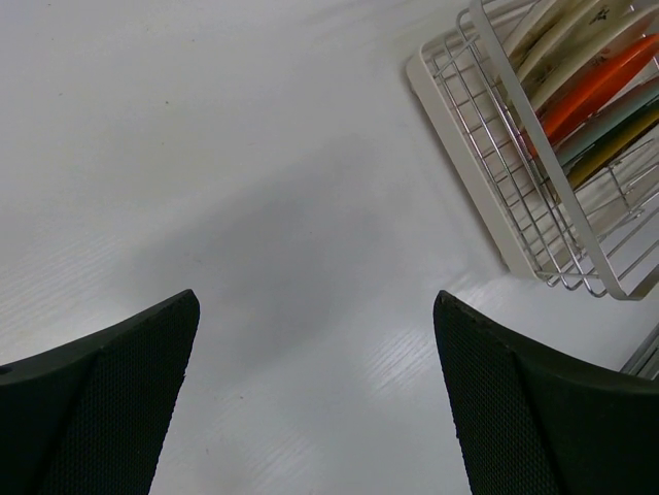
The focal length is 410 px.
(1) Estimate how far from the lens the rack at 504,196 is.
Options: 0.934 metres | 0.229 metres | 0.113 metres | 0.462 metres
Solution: 0.462 metres
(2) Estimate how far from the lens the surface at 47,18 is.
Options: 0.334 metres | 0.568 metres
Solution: 0.334 metres
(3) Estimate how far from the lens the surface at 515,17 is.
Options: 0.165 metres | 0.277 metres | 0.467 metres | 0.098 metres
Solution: 0.467 metres
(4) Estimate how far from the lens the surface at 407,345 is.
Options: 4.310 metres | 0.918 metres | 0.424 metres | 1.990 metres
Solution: 0.424 metres
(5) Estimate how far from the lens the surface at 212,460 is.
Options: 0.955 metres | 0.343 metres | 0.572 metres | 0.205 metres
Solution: 0.343 metres
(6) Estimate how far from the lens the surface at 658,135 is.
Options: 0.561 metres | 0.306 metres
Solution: 0.561 metres
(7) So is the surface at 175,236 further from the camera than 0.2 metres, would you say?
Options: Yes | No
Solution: Yes
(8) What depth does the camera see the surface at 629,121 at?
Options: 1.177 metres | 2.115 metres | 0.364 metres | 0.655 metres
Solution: 0.364 metres
